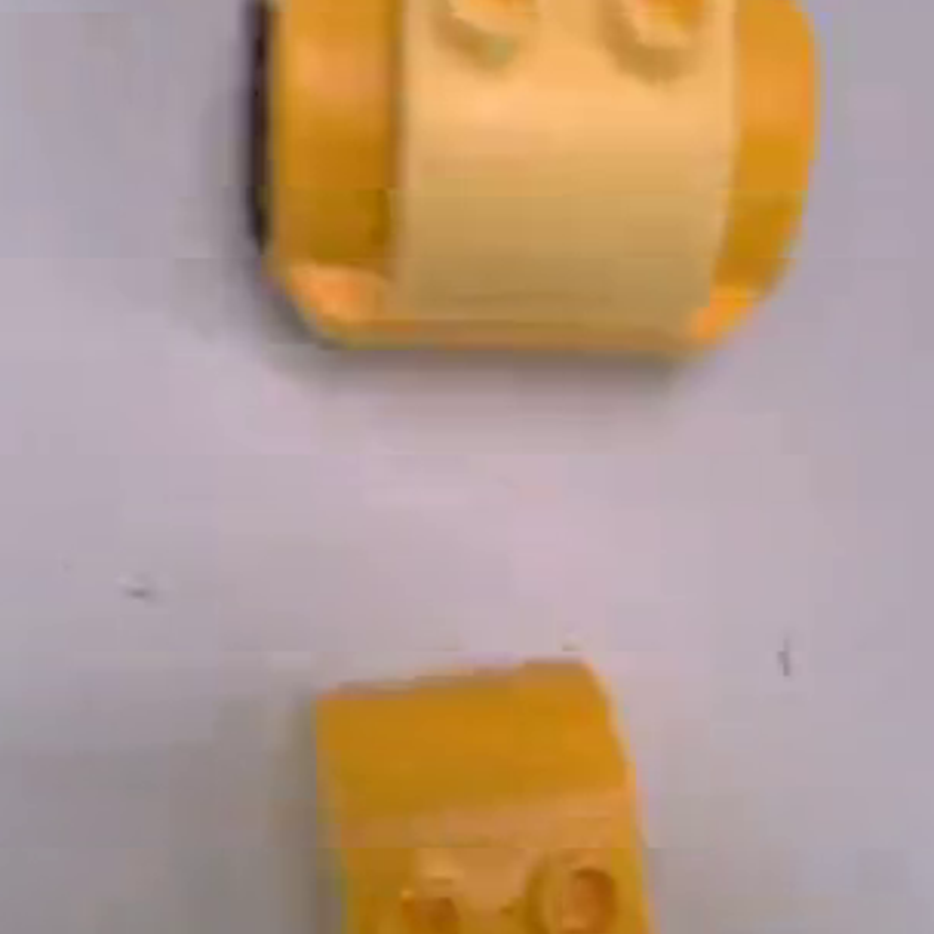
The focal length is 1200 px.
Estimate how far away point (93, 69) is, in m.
0.142
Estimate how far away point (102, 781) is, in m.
0.135
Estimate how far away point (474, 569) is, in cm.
14.4
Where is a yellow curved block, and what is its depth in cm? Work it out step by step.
Location: (542, 93)
Edge pixels: (265, 84), (815, 84)
Size in the image = 815 − 265 = 550 px
Actual size ≈ 5.5 cm
Depth = focal length × actual size ÷ size in the image = 1200 × 5.5 ÷ 550 = 12.0 cm
